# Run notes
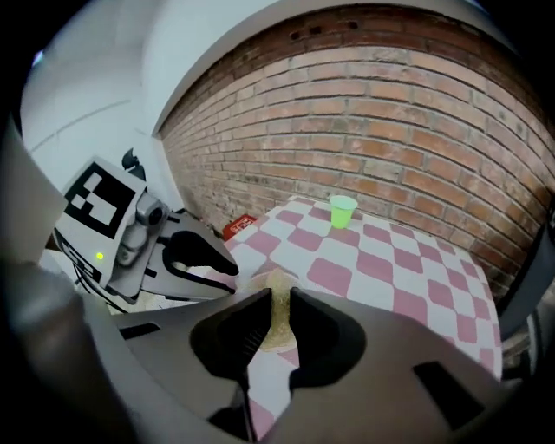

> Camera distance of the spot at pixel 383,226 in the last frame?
approximately 36.1 centimetres
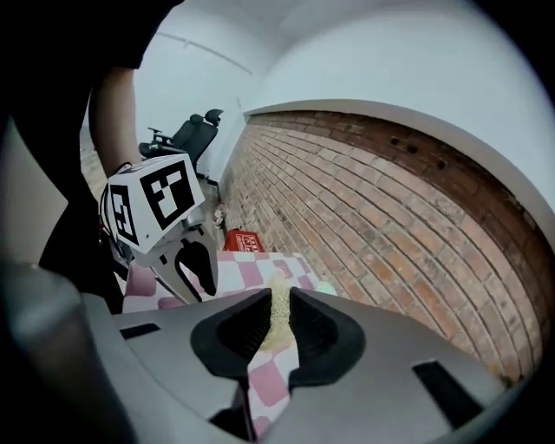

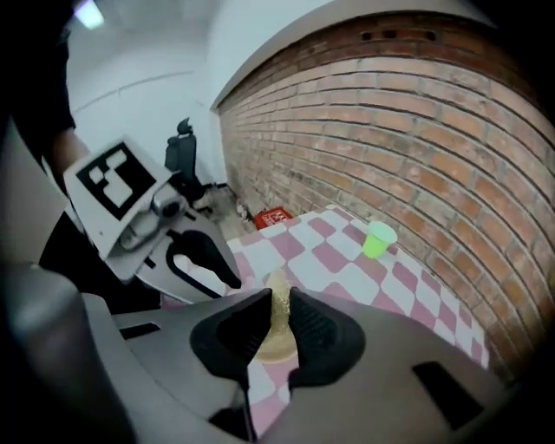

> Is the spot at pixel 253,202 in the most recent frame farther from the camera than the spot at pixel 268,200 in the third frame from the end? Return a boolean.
true
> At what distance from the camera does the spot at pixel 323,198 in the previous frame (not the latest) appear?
approximately 59.3 centimetres
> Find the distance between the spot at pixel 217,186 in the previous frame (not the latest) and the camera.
approximately 248.9 centimetres
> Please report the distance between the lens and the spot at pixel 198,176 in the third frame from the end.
approximately 112.4 centimetres
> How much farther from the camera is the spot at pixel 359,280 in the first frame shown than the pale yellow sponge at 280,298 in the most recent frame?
12.5 centimetres
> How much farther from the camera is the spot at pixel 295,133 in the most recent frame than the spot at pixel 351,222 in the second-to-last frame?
10.3 centimetres
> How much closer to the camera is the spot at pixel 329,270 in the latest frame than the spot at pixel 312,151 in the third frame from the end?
15.3 centimetres
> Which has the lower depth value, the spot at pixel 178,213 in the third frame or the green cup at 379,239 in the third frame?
the spot at pixel 178,213 in the third frame
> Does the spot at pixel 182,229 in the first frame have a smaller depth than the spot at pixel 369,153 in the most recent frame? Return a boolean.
true
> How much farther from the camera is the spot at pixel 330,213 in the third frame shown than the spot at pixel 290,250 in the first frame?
14.9 centimetres
